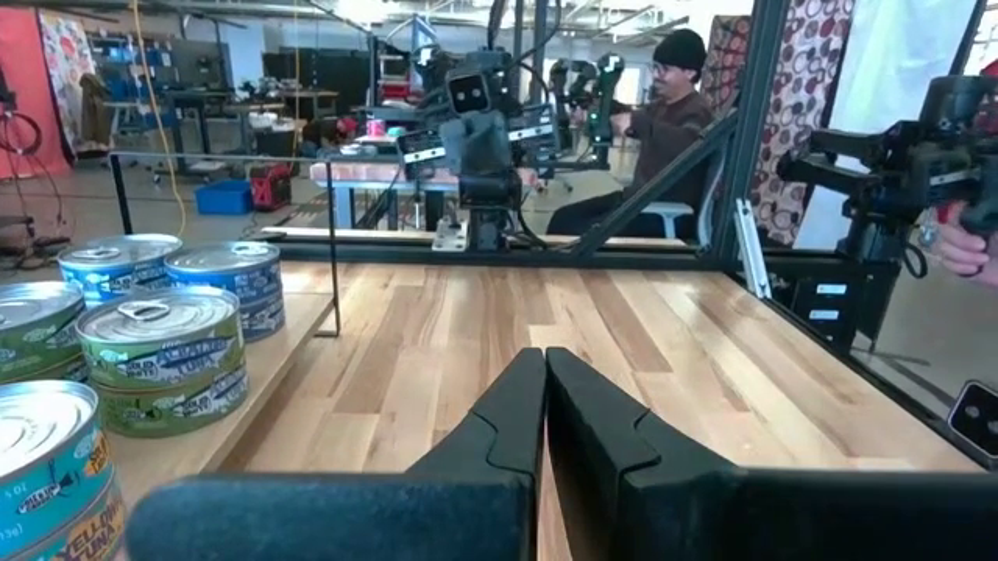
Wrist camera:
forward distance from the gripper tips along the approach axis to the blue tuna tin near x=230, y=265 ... 276 millimeters.
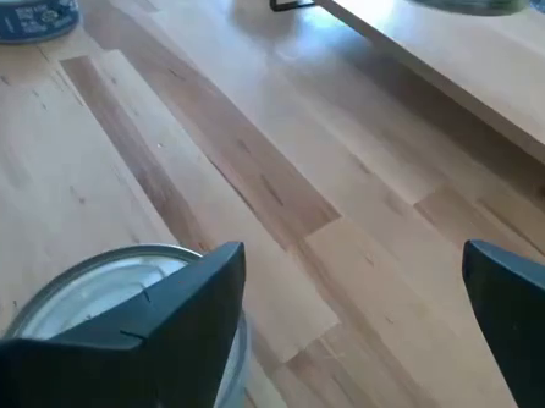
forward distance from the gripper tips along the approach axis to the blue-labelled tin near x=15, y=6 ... 215 millimeters.
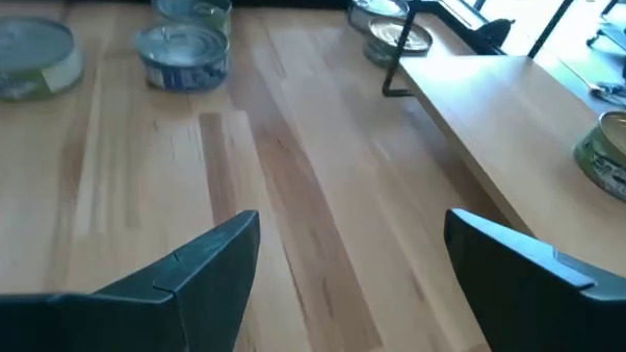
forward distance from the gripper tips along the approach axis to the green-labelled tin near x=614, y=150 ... 155 millimeters.
